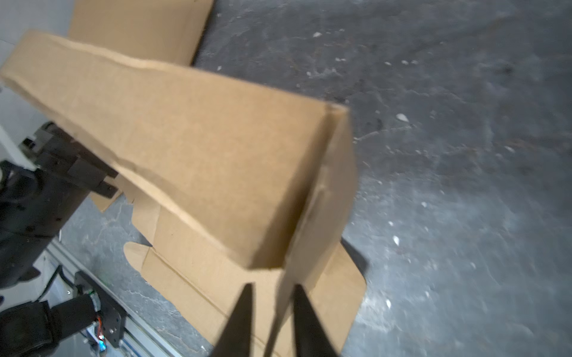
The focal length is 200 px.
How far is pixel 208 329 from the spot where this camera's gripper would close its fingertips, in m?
0.26

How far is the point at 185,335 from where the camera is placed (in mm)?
311

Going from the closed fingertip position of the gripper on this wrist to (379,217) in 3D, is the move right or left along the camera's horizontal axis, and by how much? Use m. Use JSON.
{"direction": "right", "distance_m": 0.103}

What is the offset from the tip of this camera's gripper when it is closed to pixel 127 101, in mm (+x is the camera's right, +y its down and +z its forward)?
(-70, -86, 3)

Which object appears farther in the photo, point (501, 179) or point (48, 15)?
point (48, 15)

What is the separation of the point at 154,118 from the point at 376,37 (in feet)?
0.69

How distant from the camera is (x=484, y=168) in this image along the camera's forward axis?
15.8cm

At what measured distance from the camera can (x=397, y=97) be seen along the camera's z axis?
184 mm

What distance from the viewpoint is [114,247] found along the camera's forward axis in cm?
40.4

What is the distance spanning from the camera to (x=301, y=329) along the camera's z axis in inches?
2.65

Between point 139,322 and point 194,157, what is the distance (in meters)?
0.44

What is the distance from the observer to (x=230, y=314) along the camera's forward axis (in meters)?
0.07

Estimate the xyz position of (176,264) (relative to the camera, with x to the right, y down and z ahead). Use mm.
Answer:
(-150, 124, 311)

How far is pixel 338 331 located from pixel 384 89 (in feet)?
0.75

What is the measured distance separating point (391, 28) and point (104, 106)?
23.5 cm

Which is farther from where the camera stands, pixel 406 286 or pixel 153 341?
pixel 153 341

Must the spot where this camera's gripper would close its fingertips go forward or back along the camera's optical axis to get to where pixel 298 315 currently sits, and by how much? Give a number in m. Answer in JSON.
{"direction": "back", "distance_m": 0.021}

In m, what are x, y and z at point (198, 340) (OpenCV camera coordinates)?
(-0.110, 0.225, 0.297)

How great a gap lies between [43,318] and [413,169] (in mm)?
595

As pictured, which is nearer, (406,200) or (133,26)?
(406,200)

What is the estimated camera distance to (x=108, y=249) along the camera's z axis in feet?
1.35

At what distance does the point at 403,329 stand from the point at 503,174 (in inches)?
5.76

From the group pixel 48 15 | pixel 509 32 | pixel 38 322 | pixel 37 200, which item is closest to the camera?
pixel 509 32

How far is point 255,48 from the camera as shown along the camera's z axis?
0.25 metres

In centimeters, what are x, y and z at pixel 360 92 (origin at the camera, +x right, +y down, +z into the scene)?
(8.6, -8.0, 19.8)

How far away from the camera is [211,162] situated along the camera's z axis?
0.07m

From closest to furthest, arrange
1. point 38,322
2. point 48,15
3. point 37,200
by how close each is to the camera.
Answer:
point 37,200, point 38,322, point 48,15
